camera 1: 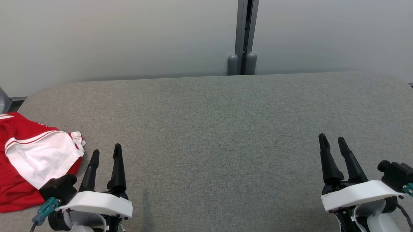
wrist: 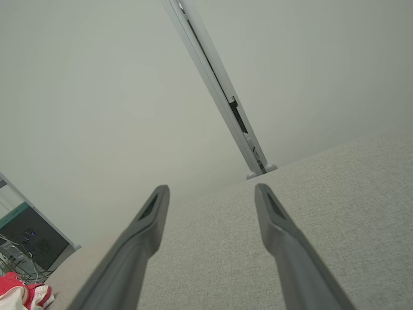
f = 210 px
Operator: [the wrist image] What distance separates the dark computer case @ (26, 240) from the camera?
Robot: 1573 mm.
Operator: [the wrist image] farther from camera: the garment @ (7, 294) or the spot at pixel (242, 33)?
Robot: The spot at pixel (242, 33).
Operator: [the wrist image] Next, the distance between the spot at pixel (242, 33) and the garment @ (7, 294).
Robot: 820 mm.
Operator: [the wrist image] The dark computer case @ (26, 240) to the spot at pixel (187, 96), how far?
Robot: 1809 mm.
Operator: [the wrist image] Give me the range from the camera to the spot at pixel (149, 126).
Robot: 741 mm.
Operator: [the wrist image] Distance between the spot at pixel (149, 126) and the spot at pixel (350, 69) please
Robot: 624 mm.
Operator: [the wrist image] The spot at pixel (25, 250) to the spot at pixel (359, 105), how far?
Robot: 2205 mm.
